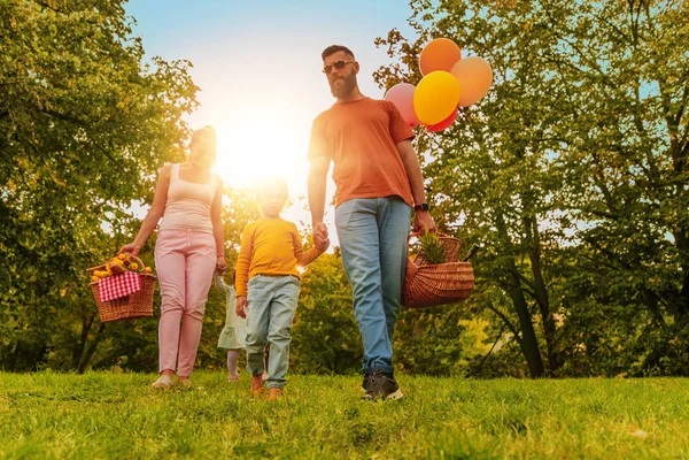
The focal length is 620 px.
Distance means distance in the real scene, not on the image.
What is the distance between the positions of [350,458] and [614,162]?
44.2 feet

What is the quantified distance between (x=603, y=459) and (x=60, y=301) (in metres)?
15.9

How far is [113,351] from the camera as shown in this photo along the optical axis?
982 inches

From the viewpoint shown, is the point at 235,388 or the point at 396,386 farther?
the point at 235,388

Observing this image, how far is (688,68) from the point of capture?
12898 mm

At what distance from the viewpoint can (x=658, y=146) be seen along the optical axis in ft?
48.1

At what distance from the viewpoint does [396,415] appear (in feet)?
9.80

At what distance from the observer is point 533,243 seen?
52.6 ft

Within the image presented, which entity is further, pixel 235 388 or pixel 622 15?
pixel 622 15

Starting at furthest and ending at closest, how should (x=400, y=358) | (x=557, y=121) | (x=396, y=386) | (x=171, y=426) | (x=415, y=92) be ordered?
(x=400, y=358), (x=557, y=121), (x=415, y=92), (x=396, y=386), (x=171, y=426)

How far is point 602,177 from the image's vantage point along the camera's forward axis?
14.7 meters

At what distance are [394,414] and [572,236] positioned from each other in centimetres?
1404

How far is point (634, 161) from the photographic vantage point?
47.4ft

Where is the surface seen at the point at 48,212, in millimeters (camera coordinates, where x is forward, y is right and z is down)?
(13930, -6601, -397)

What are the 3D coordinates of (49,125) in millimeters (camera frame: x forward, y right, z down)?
(13586, -6413, -2263)

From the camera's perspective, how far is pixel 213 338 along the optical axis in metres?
22.3

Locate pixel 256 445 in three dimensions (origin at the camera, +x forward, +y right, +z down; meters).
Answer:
(2.45, -0.35, 0.85)

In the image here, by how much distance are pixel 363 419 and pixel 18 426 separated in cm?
163

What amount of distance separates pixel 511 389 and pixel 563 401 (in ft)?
4.07

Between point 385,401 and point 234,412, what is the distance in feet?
2.77

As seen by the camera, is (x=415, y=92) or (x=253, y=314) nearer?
(x=253, y=314)

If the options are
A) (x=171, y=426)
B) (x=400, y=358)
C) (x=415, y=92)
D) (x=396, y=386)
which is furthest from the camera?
(x=400, y=358)

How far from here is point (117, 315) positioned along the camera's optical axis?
16.4 ft
